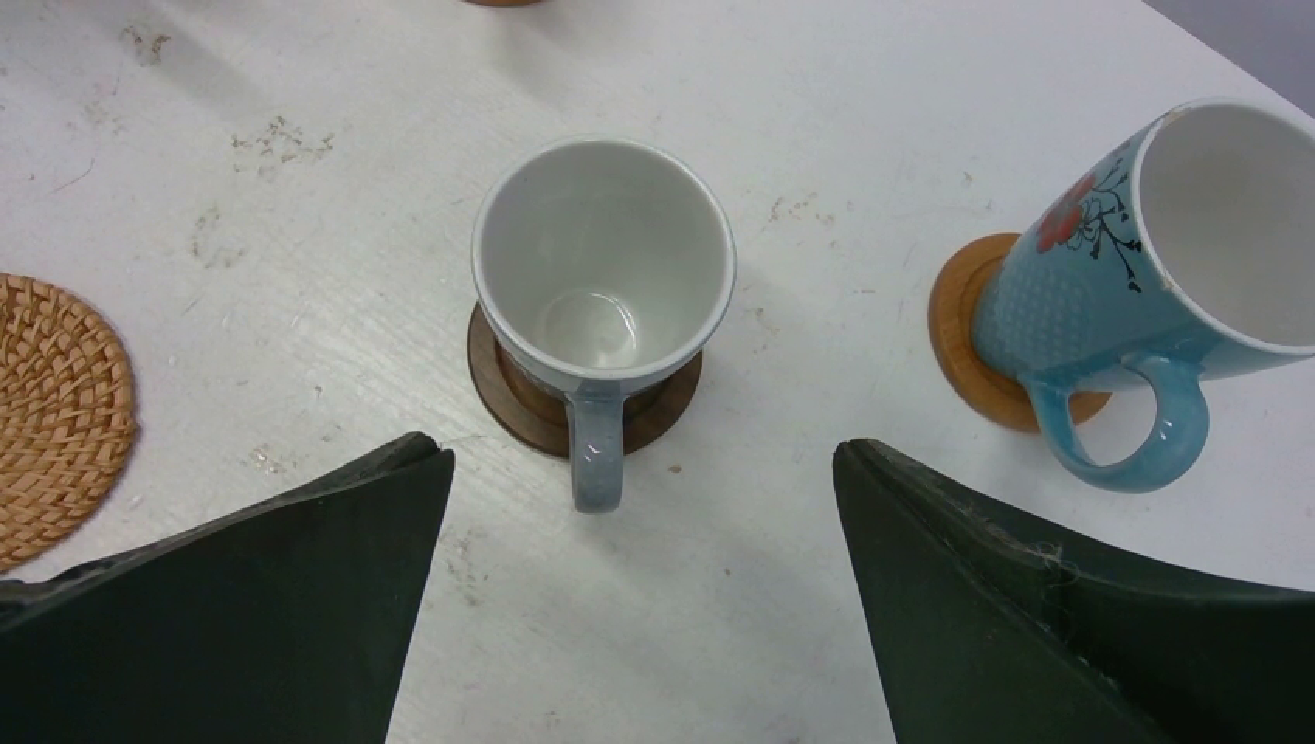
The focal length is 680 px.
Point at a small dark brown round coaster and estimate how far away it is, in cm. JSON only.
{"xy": [523, 403], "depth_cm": 24.9}
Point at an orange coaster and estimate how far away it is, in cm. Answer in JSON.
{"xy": [993, 394], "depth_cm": 28.0}
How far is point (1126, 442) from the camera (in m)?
0.29
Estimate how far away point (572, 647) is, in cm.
23.5
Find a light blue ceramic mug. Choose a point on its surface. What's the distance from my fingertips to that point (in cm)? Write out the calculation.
Where the fingertips would meet: at (638, 453), depth ≈ 14.9 cm
Light blue ceramic mug: at (1152, 285), depth ≈ 18.6 cm
Forward = object depth − fingertip depth = 18.6 − 14.9 = 3.7 cm
Right of the fingertips ≈ 14.3 cm
Down from the fingertips ≈ -4.2 cm
Straight-line distance = √(forward² + right² + down²) = √(3.7² + 14.3² + (-4.2)²) = 15.4 cm
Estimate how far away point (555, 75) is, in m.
0.29
